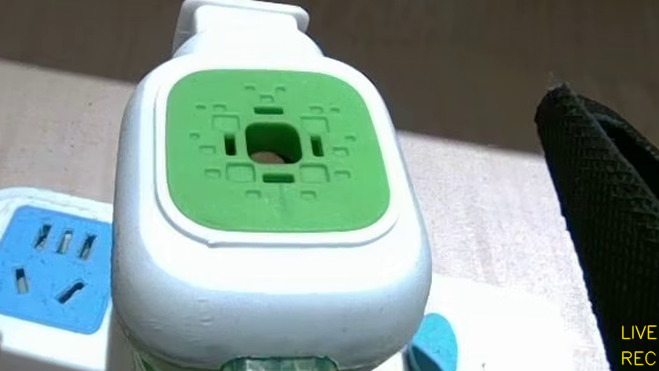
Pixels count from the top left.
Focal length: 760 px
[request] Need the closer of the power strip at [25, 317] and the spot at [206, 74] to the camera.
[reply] the spot at [206, 74]
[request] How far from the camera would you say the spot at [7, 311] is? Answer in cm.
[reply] 16.9 cm
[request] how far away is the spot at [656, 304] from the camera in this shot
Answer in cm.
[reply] 10.0 cm
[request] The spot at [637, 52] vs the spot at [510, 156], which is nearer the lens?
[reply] the spot at [510, 156]
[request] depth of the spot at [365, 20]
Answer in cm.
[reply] 31.6 cm
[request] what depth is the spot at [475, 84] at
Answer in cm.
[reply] 29.8 cm
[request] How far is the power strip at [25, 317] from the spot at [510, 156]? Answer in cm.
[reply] 17.4 cm
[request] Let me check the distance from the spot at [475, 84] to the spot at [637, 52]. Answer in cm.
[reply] 7.7 cm
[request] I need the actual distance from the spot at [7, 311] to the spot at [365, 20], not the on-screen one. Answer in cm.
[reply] 19.8 cm
